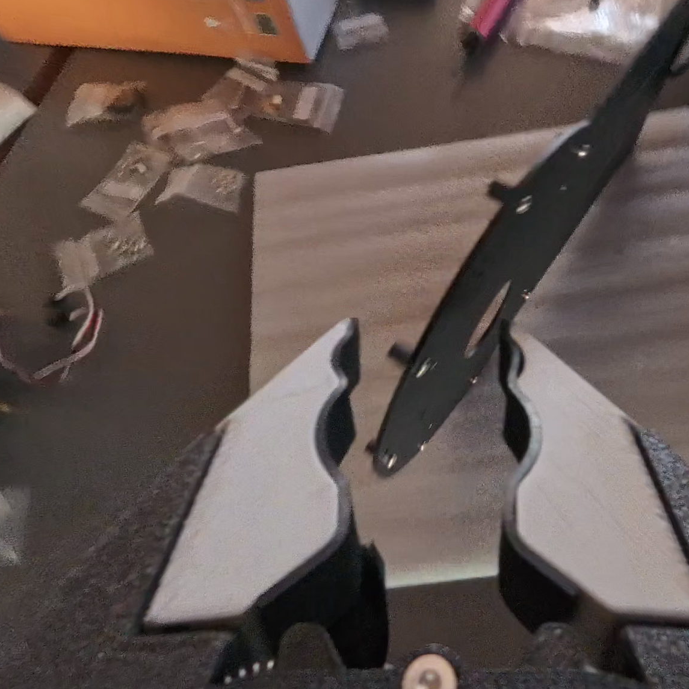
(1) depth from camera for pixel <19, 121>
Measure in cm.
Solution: 45.1
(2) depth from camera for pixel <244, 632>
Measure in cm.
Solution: 6.3
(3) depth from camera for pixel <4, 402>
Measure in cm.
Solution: 34.6
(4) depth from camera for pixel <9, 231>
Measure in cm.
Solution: 40.8
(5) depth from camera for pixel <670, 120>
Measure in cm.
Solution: 30.3
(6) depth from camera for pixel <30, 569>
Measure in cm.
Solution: 29.8
